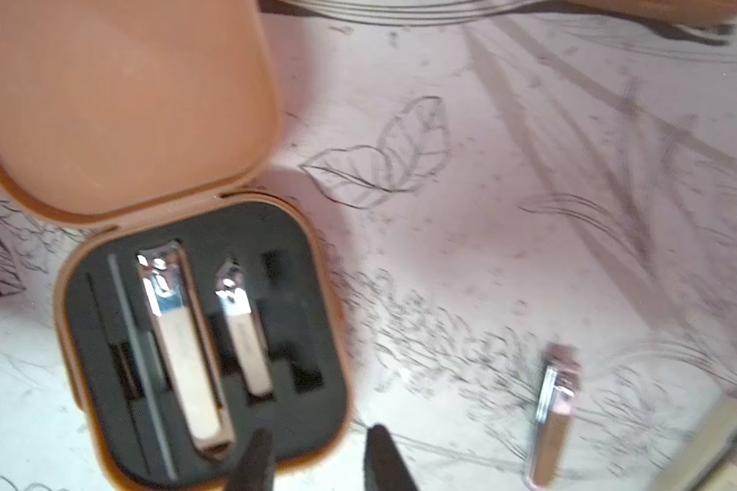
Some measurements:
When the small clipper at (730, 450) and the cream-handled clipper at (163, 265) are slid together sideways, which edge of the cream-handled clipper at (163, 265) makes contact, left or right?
right
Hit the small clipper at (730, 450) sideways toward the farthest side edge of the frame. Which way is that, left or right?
left
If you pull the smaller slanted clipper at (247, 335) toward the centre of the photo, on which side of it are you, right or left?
right
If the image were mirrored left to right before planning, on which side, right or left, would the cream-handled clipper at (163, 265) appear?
right
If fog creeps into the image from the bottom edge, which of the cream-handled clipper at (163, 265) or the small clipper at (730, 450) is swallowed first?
the small clipper
